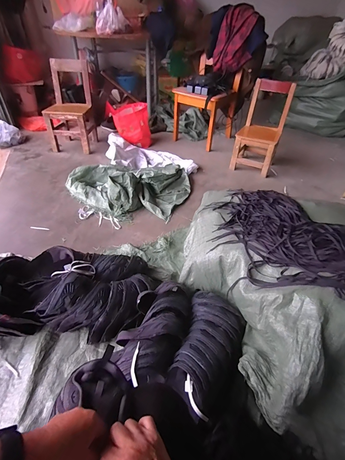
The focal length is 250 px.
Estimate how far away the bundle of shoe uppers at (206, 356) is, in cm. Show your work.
Endpoints: (232, 304), (194, 419)
Actual size: about 38.4 cm
Apparent size = sqrt((232 - 194)^2 + (419 - 304)^2) = 121 px
Distance from the camera = focal length * actual size / apparent size = 250 * 38.4 / 121 = 79.3 cm
